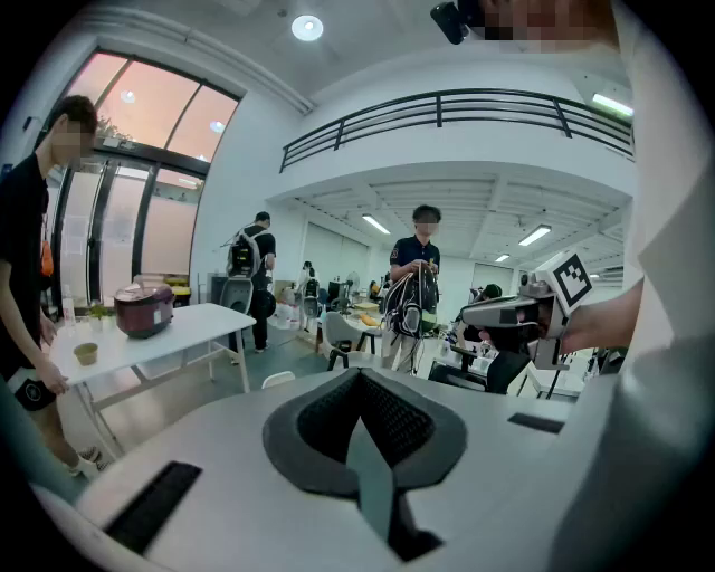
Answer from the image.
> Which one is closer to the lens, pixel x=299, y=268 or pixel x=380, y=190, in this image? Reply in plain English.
Pixel x=380, y=190.
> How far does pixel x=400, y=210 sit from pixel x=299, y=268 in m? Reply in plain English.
About 2.68 m apart.
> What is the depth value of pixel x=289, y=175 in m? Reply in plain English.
About 2.52 m from the camera.
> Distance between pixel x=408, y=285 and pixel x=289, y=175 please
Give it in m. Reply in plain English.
About 2.90 m.
